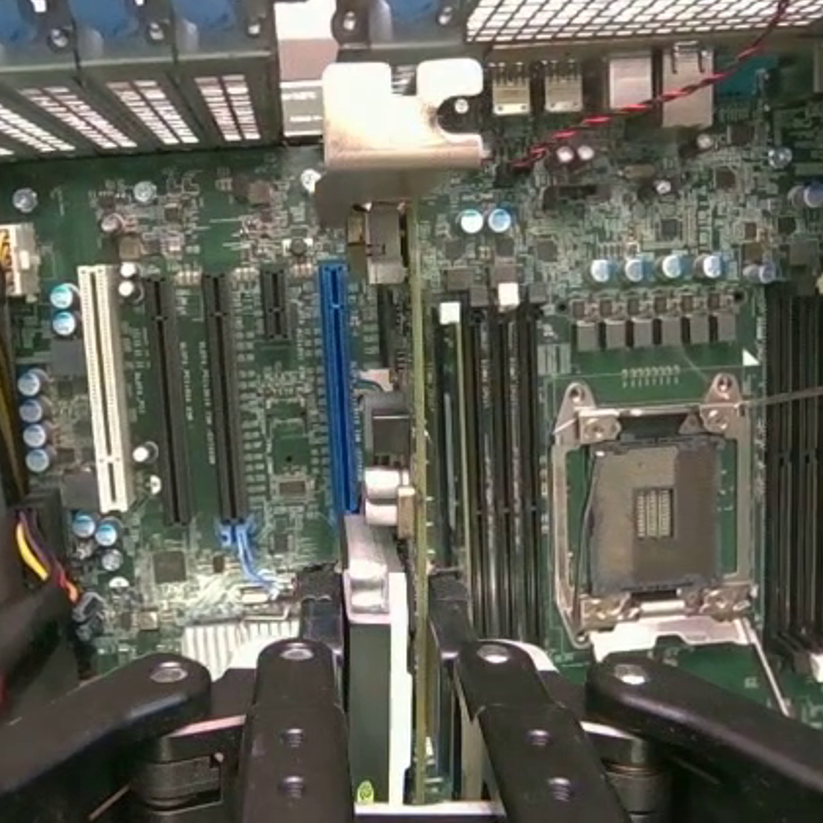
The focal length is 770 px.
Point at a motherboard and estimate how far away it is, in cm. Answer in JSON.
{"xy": [214, 345], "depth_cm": 26.8}
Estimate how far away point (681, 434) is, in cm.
28.5
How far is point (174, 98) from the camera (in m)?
0.19
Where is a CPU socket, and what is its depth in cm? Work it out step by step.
Location: (653, 550)
Edges: (646, 406), (660, 634)
Size in pixels = sqrt((660 - 646)^2 + (634 - 406)^2) = 228 px
Actual size ≈ 8.6 cm
Depth = focal length * actual size / size in pixels = 770 * 8.6 / 228 = 29.0 cm
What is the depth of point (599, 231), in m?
0.28
